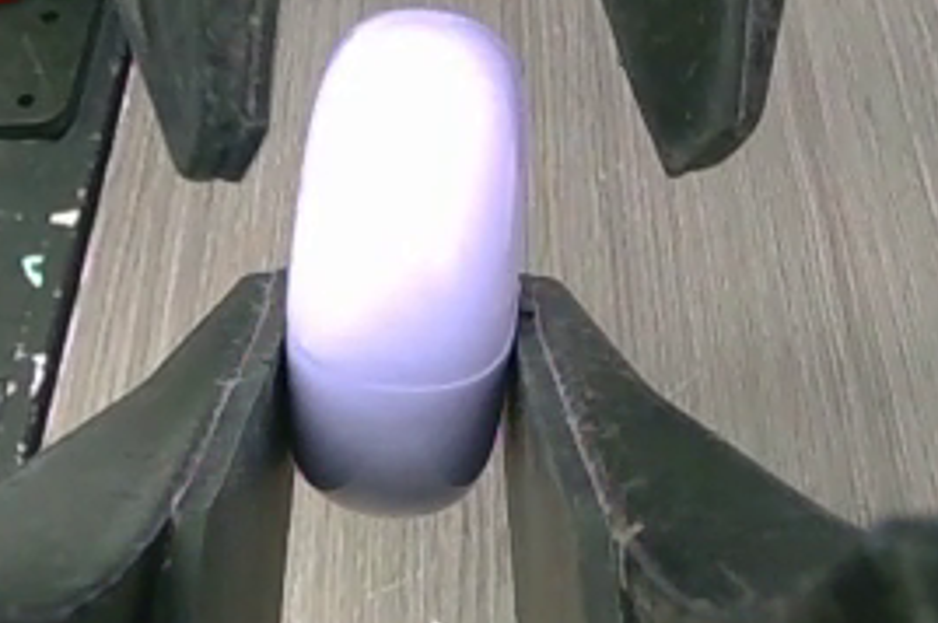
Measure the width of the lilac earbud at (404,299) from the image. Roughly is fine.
roughly 0.02 m

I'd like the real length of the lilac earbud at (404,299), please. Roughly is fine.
roughly 0.05 m

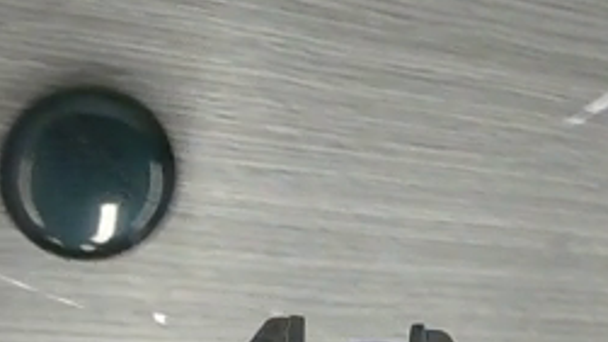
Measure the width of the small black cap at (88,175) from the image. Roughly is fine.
roughly 0.05 m

